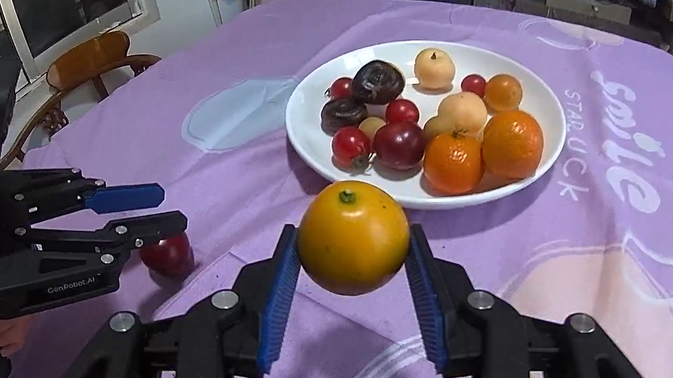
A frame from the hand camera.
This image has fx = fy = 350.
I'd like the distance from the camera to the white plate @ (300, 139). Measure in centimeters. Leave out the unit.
29
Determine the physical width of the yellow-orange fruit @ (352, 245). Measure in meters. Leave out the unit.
0.03
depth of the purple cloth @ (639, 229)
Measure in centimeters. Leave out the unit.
20
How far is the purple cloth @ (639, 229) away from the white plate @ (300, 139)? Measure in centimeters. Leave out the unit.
30
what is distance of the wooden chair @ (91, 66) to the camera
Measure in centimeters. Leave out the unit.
86
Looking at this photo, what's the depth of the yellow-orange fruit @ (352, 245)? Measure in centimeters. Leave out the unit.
10
